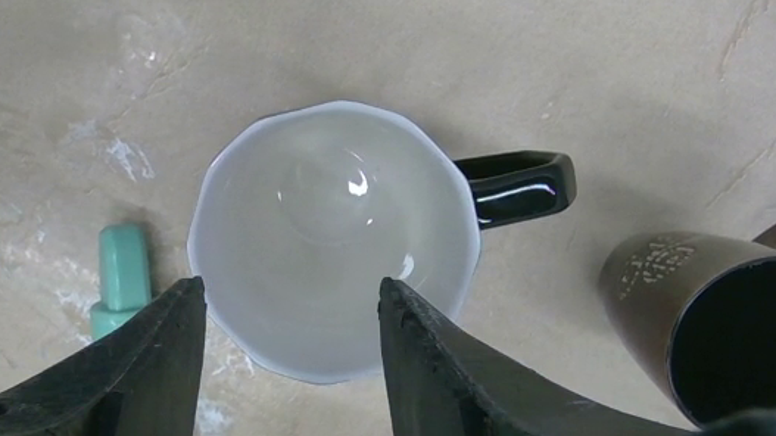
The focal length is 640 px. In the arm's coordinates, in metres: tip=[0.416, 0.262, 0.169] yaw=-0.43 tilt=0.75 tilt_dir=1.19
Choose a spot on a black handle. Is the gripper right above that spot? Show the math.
Black handle: pixel (520, 180)
Where the gripper would land: (297, 284)
Error right in the image ~ 0.072 m
Error up in the image ~ 0.033 m
Image right, in the arm's axes = (cos(yaw), sin(yaw)) = (cos(-0.43), sin(-0.43)) = (0.909, -0.417)
Image up, in the arm's axes = (-sin(yaw), cos(yaw)) = (0.417, 0.909)
Move = error right * image right + error up * image up = 0.072 * (0.909, -0.417) + 0.033 * (0.417, 0.909) = (0.079, 0.000) m
New position = tip + move = (0.416, 0.262) + (0.079, 0.000) = (0.495, 0.262) m
Length of the move = sqrt(0.079**2 + 0.000**2) = 0.079 m
Lined up (within 0.02 m)? 0.079 >= 0.02, so no
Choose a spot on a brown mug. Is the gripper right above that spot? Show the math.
Brown mug: pixel (741, 320)
Where the gripper would land: (297, 284)
Error right in the image ~ 0.177 m
Error up in the image ~ -0.024 m
Image right, in the arm's axes = (cos(yaw), sin(yaw)) = (cos(-0.43), sin(-0.43)) = (0.909, -0.417)
Image up, in the arm's axes = (-sin(yaw), cos(yaw)) = (0.417, 0.909)
Move = error right * image right + error up * image up = 0.177 * (0.909, -0.417) + (-0.024) * (0.417, 0.909) = (0.151, -0.096) m
New position = tip + move = (0.416, 0.262) + (0.151, -0.096) = (0.567, 0.166) m
Length of the move = sqrt(0.151**2 + (-0.096)**2) = 0.179 m
Lined up (within 0.02 m)? 0.179 >= 0.02, so no
